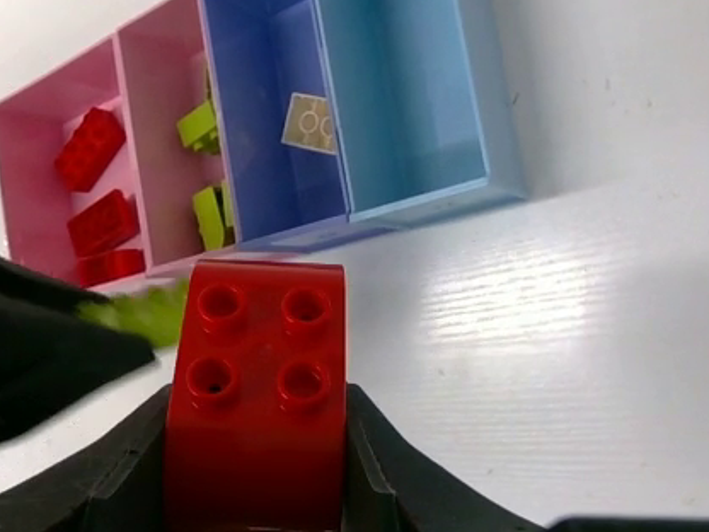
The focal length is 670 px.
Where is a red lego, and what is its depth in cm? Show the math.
Pixel: (258, 403)
Opposite edges: (169, 404), (344, 412)
Apparent size = √((344 − 169)² + (412 − 404)²) = 175 px
Actual size ≈ 3.1 cm
Depth = focal length × actual size / apparent size = 670 × 3.1 / 175 = 11.9 cm
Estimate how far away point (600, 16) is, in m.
0.340
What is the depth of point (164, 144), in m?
0.454
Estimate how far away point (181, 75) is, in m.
0.480
